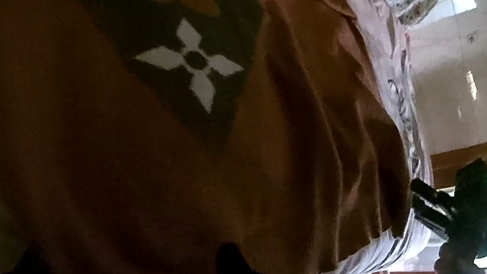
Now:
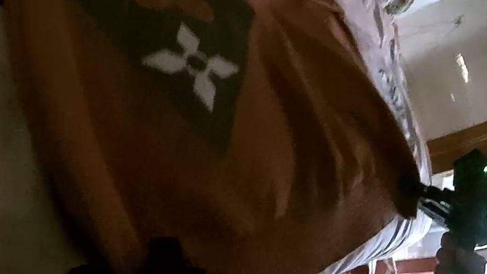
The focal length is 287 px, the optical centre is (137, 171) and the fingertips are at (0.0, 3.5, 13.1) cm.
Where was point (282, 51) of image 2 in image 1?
[290, 52]
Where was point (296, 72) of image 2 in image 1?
[303, 74]
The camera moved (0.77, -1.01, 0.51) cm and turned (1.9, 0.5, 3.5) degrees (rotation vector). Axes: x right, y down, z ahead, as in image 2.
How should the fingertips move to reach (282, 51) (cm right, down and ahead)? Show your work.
Match in image 1: (290, 52)
Lens distortion: too large to triangulate
Depth by eye ≈ 19.8 cm
Right of the camera ≈ 11.8 cm
Down from the camera ≈ -9.8 cm
Offset = (right, down, depth) - fingertips = (11.8, -9.8, 19.8) - (0.0, 3.5, 13.1) = (11.8, -13.3, 6.7) cm
If I closed now, would that point be between the fingertips? no
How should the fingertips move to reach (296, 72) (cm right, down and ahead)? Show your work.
Match in image 1: (303, 74)
Lens distortion: too large to triangulate
Depth by eye ≈ 19.4 cm
Right of the camera ≈ 12.7 cm
Down from the camera ≈ -8.0 cm
Offset = (right, down, depth) - fingertips = (12.7, -8.0, 19.4) - (0.0, 3.5, 13.1) = (12.7, -11.5, 6.3) cm
If I closed now, would that point be between the fingertips? no
